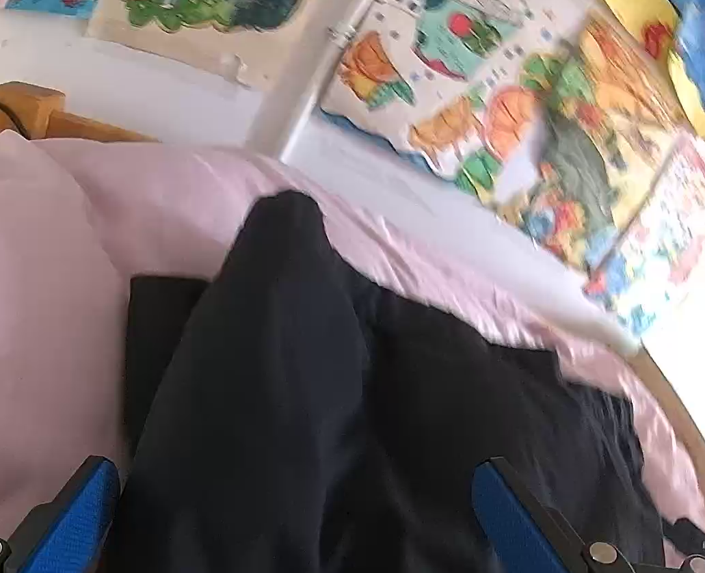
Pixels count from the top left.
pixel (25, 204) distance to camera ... 6.9 inches.
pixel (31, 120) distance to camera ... 12.8 inches.
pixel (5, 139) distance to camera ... 9.0 inches.
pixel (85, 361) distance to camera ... 5.2 inches.
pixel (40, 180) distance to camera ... 7.9 inches.
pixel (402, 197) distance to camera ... 21.3 inches.
